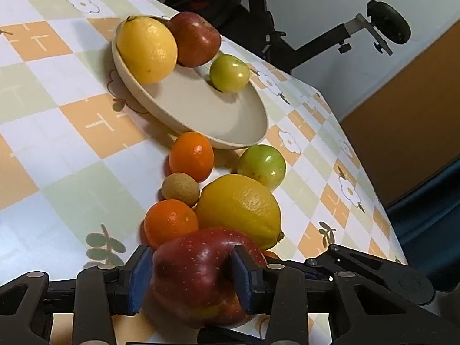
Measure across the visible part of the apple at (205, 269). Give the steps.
Physical size ~ 5.2 cm
Endpoints: (185, 323), (221, 227)
Size in the image = sqrt((221 - 185)**2 + (323 - 227)**2) = 103 px
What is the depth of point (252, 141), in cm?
32.5
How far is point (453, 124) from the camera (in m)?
0.70
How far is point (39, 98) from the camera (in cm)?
22.2
